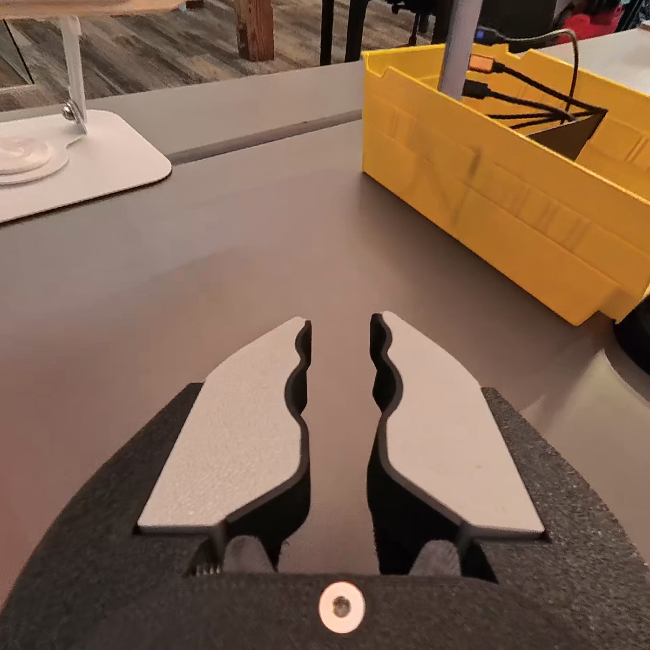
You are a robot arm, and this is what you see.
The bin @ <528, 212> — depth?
269 mm, roughly.
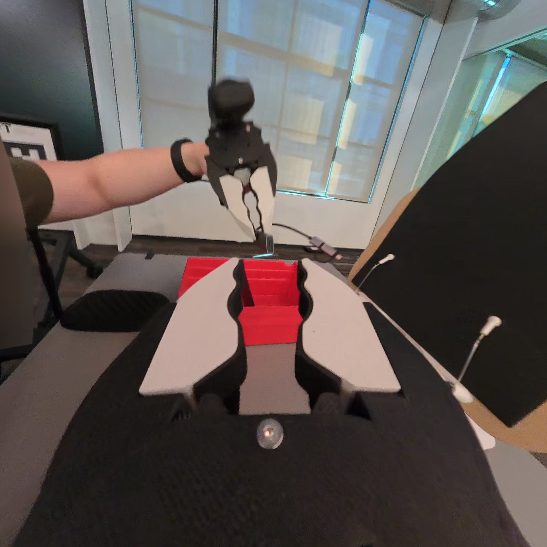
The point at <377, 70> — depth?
2707 mm, roughly.
